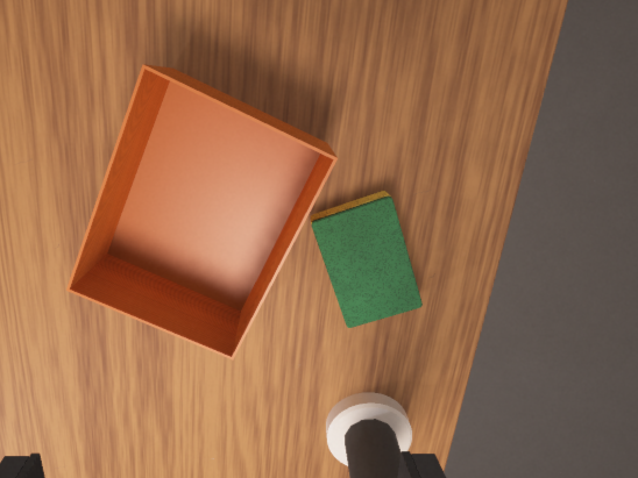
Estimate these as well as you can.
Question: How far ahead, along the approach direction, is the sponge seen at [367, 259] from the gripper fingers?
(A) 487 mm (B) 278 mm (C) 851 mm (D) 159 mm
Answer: (B) 278 mm

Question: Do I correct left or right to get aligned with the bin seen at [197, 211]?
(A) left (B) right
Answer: (A) left

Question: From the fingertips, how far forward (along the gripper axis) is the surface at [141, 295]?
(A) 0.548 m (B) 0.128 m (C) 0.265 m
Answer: (C) 0.265 m

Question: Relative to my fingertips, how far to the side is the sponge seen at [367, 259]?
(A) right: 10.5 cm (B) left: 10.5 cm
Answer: (A) right: 10.5 cm

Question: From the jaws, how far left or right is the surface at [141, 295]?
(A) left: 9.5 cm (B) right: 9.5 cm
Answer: (A) left: 9.5 cm

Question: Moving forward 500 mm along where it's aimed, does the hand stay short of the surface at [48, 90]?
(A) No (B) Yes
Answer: (A) No

